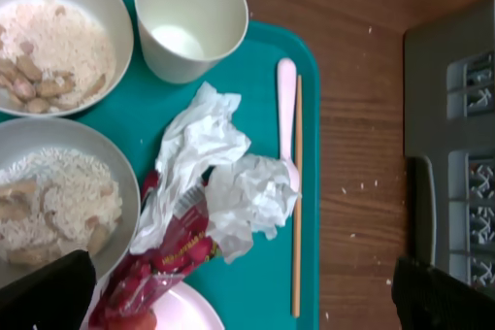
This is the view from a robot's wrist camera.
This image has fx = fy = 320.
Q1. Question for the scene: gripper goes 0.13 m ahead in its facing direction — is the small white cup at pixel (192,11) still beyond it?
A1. Yes

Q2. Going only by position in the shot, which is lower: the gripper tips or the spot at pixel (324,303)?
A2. The spot at pixel (324,303)

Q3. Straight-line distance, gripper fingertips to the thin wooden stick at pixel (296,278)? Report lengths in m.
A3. 0.233 m

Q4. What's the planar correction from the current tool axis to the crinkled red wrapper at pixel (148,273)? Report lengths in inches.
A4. Left: 2.6 in / down: 3.7 in

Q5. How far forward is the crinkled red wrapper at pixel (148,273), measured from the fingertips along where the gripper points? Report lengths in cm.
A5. 8.7 cm

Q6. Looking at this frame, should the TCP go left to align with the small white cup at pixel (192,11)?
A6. Yes

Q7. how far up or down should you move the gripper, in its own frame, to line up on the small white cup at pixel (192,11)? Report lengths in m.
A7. Up: 0.065 m

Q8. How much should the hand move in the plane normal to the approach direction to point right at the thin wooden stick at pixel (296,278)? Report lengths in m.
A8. Right: 0.051 m / down: 0.169 m

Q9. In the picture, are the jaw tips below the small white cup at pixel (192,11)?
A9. Yes

